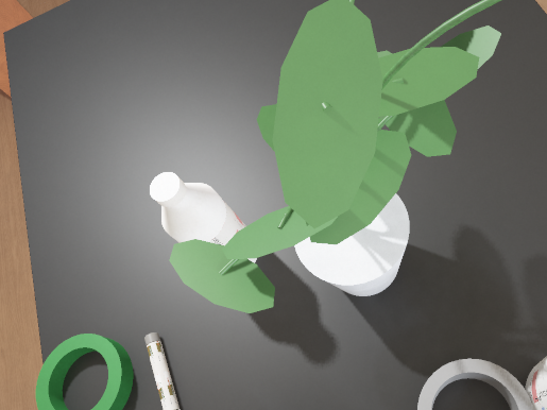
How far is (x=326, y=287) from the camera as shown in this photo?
1.863ft

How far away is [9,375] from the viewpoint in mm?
1579

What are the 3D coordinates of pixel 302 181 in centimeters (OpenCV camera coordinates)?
(1.2, -1.0, 21.1)

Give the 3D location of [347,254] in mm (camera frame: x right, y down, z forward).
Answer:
(70, 47, 470)

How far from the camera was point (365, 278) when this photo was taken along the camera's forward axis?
454 mm

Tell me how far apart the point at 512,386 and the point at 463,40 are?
29.9cm

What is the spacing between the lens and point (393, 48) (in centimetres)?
68.4

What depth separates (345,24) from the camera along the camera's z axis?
8.57 inches

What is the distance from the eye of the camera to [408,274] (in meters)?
0.546

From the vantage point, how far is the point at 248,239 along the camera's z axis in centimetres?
35.0

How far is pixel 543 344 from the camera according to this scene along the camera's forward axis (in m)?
0.475

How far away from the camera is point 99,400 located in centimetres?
56.5

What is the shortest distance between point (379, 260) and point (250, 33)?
1.496ft

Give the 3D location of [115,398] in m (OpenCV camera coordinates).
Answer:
(-0.172, 0.213, 0.561)

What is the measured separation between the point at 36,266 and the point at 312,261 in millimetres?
419
